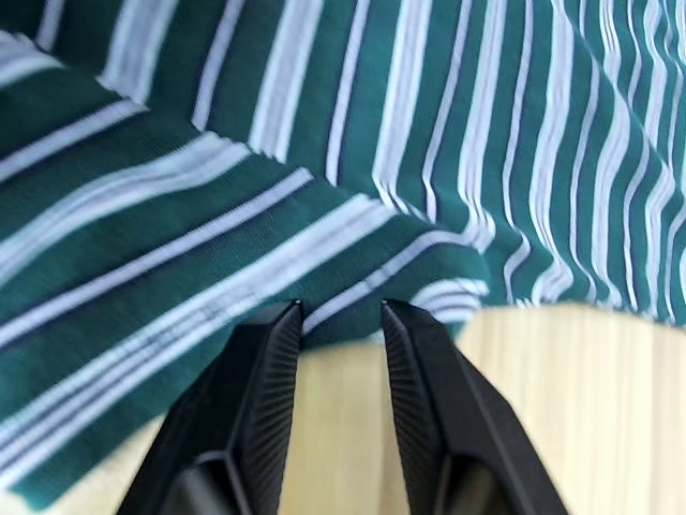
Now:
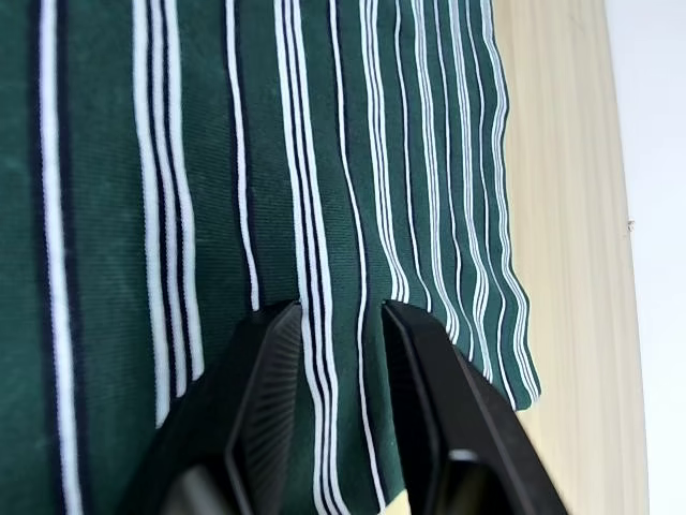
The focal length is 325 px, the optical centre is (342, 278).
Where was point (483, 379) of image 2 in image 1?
on the gripper
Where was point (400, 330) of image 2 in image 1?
on the gripper
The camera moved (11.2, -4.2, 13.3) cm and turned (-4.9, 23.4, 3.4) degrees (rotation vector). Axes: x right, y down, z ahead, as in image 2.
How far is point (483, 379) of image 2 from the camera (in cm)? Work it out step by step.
In image 1: it moves with the camera, so can't triangulate
Depth ≈ 6.4 cm
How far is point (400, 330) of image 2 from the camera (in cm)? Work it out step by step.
In image 1: it moves with the camera, so can't triangulate
Depth ≈ 7.9 cm
